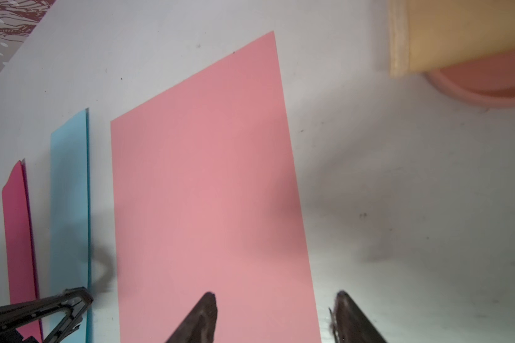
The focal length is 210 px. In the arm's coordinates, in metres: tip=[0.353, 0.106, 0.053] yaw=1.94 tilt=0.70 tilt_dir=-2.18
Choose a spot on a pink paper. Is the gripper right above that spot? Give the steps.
Pink paper: at (210, 231)
Spot straight below the gripper: (309, 275)
Error right in the picture: about -0.081 m
Error up in the picture: about 0.022 m
Picture right, in the arm's axes = (cos(yaw), sin(yaw)) = (cos(1.94), sin(1.94)) = (-0.361, 0.933)
Picture up, in the arm's axes = (-sin(yaw), cos(yaw)) = (-0.933, -0.361)
Move = error right * picture right + error up * picture up = -0.081 * (-0.361, 0.933) + 0.022 * (-0.933, -0.361) = (0.009, -0.084) m
Target = tip + move = (0.353, 0.106) + (0.009, -0.084) = (0.362, 0.022) m
Length of the move = sqrt(0.009^2 + (-0.084)^2) = 0.084 m
Lined up (within 0.02 m)? 0.084 >= 0.02, so no
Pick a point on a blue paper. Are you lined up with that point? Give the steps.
Blue paper: at (70, 167)
Spot straight below the gripper: (309, 275)
Error right in the picture: about -0.315 m
Error up in the picture: about 0.087 m
Picture right, in the arm's axes = (cos(yaw), sin(yaw)) = (cos(1.94), sin(1.94)) = (-0.361, 0.933)
Picture up, in the arm's axes = (-sin(yaw), cos(yaw)) = (-0.933, -0.361)
Move = error right * picture right + error up * picture up = -0.315 * (-0.361, 0.933) + 0.087 * (-0.933, -0.361) = (0.033, -0.325) m
Target = tip + move = (0.353, 0.106) + (0.033, -0.325) = (0.386, -0.219) m
Length of the move = sqrt(0.033^2 + (-0.325)^2) = 0.327 m
Lined up (within 0.02 m)? 0.327 >= 0.02, so no
